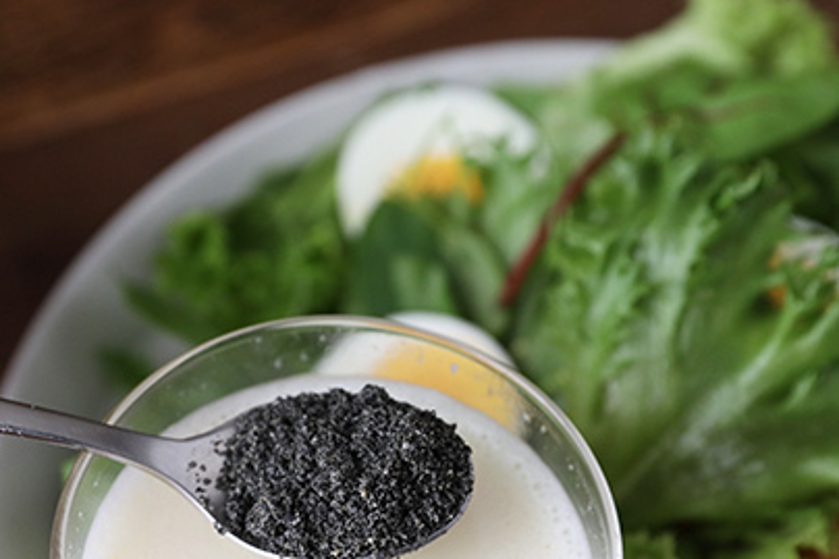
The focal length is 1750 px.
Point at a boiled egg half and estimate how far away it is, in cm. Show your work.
Pixel: (424, 148)
Opposite edges: (335, 183), (518, 111)
Size in the image = √((518 - 335)² + (183 - 111)²) = 197 px
Physical size ≈ 3.8 cm
Depth = focal length × physical size / size in the image = 1750 × 3.8 / 197 = 33.8 cm
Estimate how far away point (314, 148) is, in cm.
34.1
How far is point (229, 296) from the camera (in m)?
0.32
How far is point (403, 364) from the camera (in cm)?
26.8
